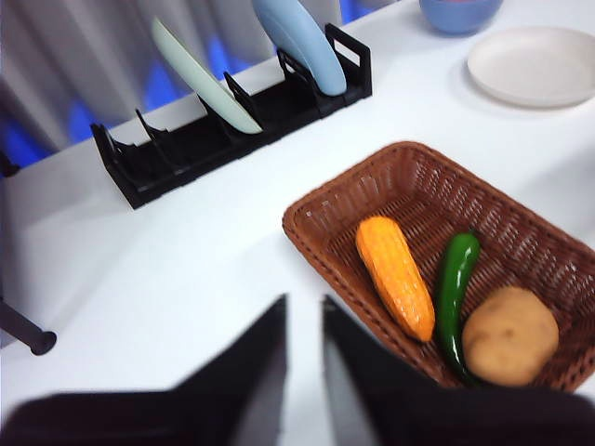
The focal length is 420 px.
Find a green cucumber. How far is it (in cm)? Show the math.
Pixel: (454, 294)
Edges: (455, 372), (458, 233)
Apparent size = sqrt((458 - 455)^2 + (372 - 233)^2) = 139 px
Actual size: about 13.4 cm
Distance = focal length * actual size / apparent size = 420 * 13.4 / 139 = 40.5 cm
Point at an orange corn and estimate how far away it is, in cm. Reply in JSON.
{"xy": [398, 277], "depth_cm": 37.7}
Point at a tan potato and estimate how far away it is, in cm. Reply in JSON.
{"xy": [509, 334], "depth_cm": 31.1}
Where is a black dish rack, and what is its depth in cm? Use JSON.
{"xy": [213, 138], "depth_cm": 64.7}
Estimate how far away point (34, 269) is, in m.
0.556
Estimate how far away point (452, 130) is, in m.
0.595
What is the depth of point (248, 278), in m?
0.493
